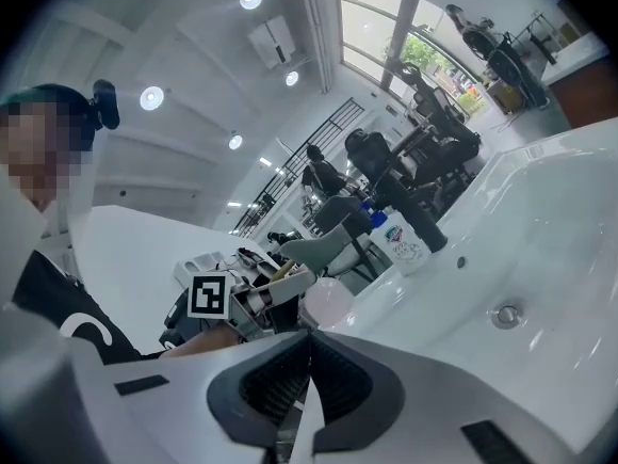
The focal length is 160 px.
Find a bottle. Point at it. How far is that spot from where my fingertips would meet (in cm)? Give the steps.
Where the fingertips would meet: at (299, 325), depth ≈ 10.7 cm
Bottle: at (393, 236), depth ≈ 27.3 cm
Forward = object depth - fingertip depth = 27.3 - 10.7 = 16.6 cm
Right of the fingertips ≈ 16.0 cm
Down from the fingertips ≈ -7.7 cm
Straight-line distance = √(forward² + right² + down²) = √(16.6² + 16.0² + (-7.7)²) = 24.3 cm
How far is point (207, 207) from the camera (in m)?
5.91
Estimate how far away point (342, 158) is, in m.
5.26
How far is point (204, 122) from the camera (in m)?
3.80
